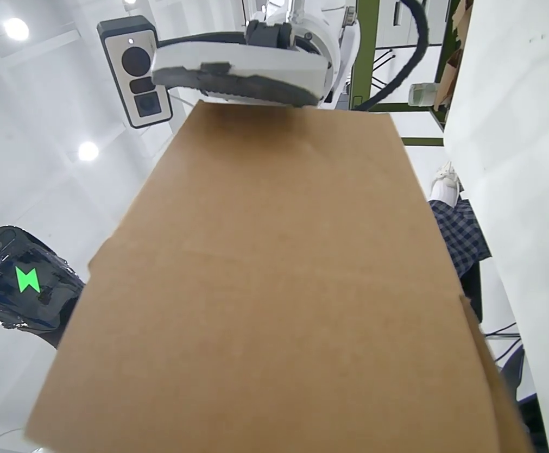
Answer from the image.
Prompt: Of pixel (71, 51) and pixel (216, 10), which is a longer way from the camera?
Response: Pixel (216, 10) is more distant.

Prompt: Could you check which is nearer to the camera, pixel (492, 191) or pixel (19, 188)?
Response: That would be pixel (492, 191).

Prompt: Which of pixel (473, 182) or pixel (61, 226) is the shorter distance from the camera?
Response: Pixel (473, 182).

